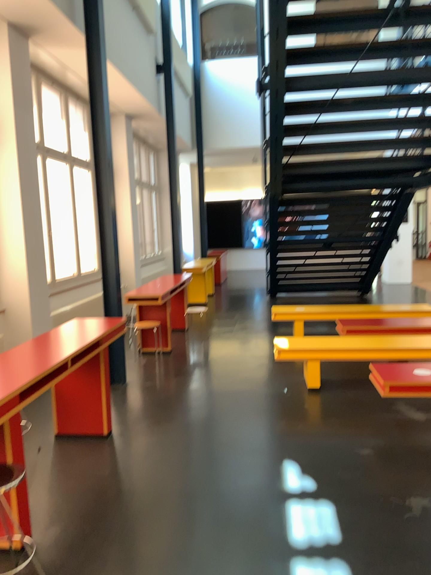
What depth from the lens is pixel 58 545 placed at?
8.42ft

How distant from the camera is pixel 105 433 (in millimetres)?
3916

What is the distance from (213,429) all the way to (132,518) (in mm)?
1285

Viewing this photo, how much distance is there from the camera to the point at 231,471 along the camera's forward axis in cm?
326

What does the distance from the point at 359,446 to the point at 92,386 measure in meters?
2.14

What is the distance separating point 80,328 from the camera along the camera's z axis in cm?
361

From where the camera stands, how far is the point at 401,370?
4090 mm

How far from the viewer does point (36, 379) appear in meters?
2.68

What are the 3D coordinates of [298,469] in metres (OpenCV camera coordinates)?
(0.58, 1.29, 3.27)

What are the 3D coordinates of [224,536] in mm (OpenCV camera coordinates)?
(54, 1388, 2596)

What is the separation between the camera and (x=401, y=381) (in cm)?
403

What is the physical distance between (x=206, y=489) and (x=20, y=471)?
114cm

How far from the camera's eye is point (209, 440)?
3.76 metres

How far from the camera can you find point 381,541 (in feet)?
8.26

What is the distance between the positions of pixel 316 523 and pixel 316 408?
1651mm

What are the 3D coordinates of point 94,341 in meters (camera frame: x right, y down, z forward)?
(-0.88, 0.44, 3.50)
